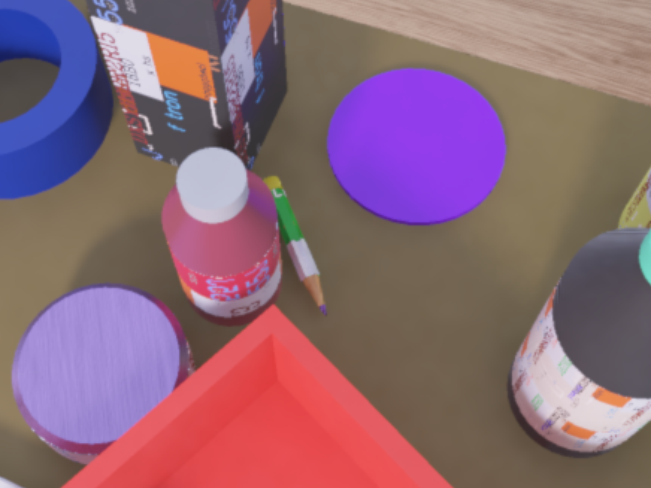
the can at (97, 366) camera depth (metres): 0.47
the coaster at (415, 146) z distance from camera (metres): 0.55
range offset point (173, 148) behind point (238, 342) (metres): 0.10
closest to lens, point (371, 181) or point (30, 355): point (30, 355)
